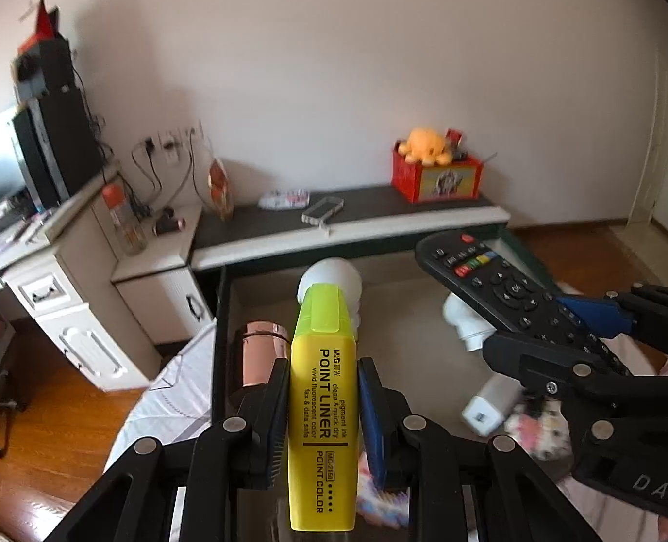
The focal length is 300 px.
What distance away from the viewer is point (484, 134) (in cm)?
117.9

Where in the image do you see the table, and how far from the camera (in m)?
(168, 398), 0.202 m

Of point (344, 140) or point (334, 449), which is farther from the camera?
point (344, 140)

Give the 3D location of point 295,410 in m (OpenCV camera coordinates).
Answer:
(-0.013, 0.047, 0.092)

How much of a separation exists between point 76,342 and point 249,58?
1.145 metres

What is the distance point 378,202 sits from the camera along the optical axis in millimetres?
1107

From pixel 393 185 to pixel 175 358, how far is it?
45.18 inches

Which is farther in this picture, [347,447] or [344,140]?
[344,140]

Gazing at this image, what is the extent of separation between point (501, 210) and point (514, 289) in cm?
114.4

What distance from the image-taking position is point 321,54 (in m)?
0.866

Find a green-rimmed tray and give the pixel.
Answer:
[219,359]

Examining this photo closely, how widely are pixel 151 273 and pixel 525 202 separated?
1.874 metres

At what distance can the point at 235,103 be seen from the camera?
35.82 inches

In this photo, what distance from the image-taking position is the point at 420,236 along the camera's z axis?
0.272 meters

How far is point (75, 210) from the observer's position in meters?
0.618

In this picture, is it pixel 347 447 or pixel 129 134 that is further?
pixel 129 134

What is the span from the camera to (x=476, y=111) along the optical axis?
110.3 cm

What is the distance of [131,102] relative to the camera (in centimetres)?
77.7

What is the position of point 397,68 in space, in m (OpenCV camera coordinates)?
(0.253, -0.784, 0.944)
